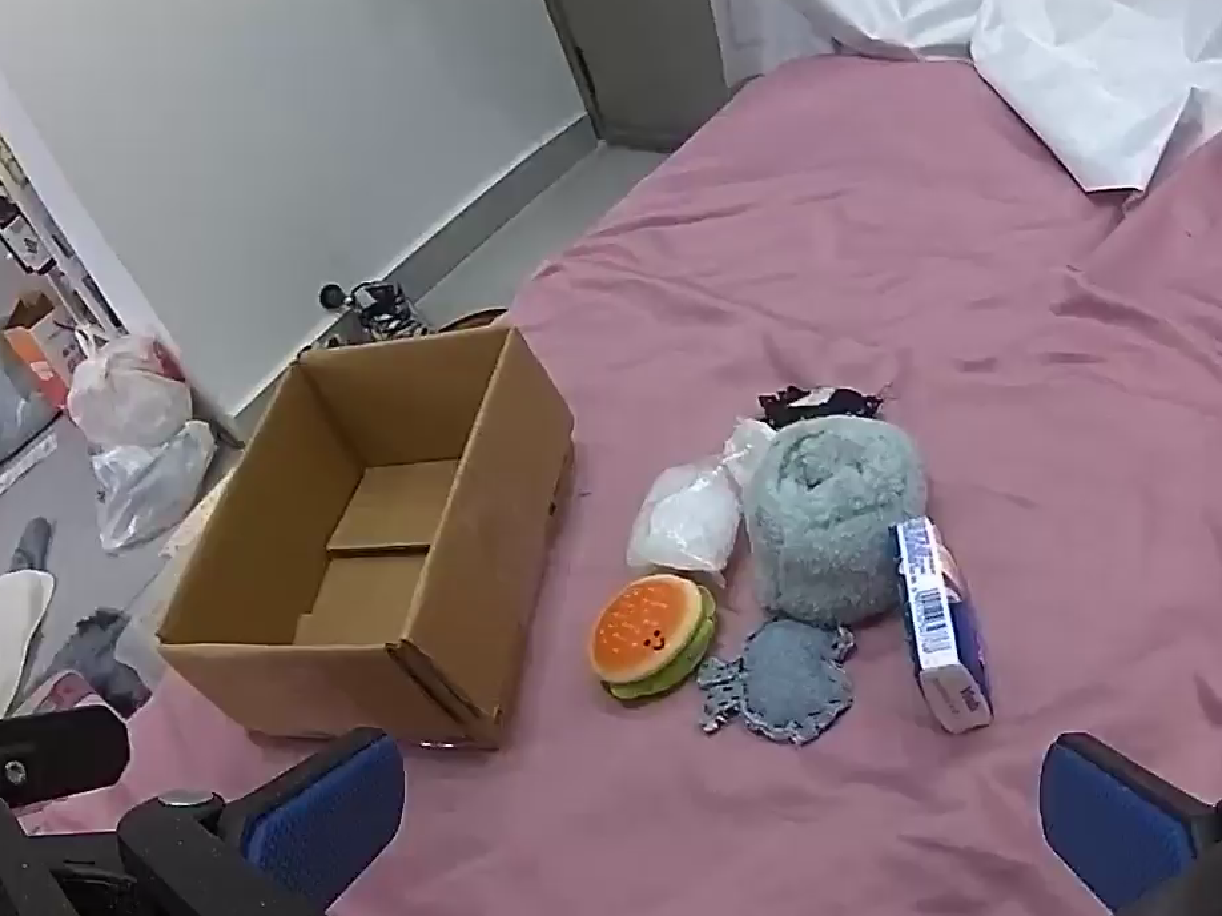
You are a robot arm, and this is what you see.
Input: If someone dragged the empty open cardboard box near <373, 539> to the blue-white carton near <941, 619>, would that drag bring the object closer to the camera or farther from it?
Output: Closer.
Input: in this photo, which way does the empty open cardboard box near <373, 539> have to slide to end up at the blue-white carton near <941, 619>: right or left?
Output: Right.
Input: Toward the empty open cardboard box near <373, 539>: must the rolled blue-grey fluffy cloth near <832, 513> shift left or right in the frame?
Output: Left.
Input: Find the blue-white carton near <941, 619> in the image. Is the burger plush to the right or left of it?
Output: Left.
Input: Is the burger plush less than 2.3 centimeters wide?
Output: No.
